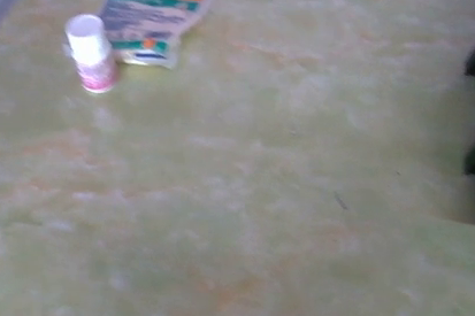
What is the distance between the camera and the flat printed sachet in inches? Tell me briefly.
The flat printed sachet sits about 15.0 inches away.

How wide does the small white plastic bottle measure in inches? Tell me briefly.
Looks like 1.1 inches.

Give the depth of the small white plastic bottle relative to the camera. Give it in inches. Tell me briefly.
Depth: 12.3 inches.

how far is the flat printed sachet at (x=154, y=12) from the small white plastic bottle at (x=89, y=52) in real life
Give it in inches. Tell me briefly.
They're about 3.8 inches apart.

